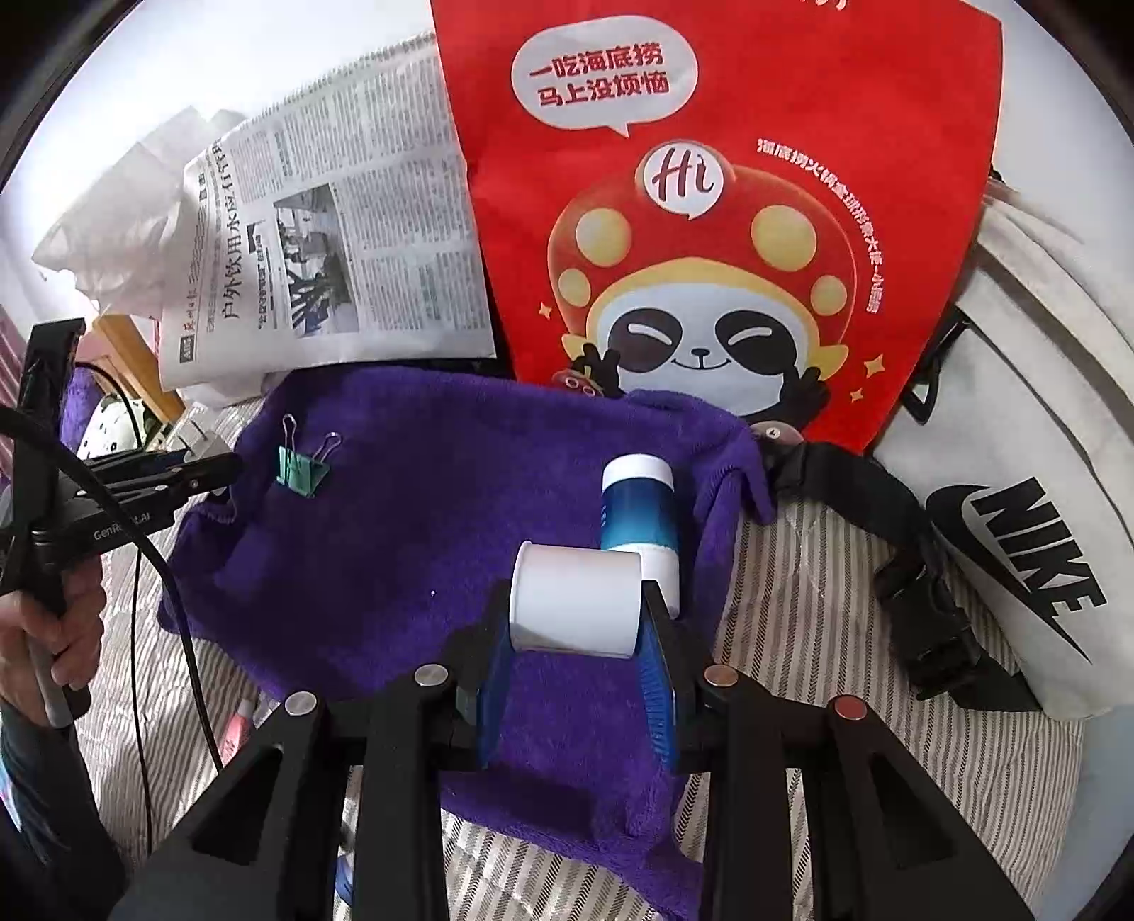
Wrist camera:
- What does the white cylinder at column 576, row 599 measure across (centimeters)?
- About 3.1 centimeters.
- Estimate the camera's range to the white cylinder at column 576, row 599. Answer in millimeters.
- About 99 millimeters.
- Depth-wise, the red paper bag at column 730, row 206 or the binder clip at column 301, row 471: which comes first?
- The red paper bag.
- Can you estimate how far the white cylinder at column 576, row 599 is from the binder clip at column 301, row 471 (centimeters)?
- About 24.3 centimeters.
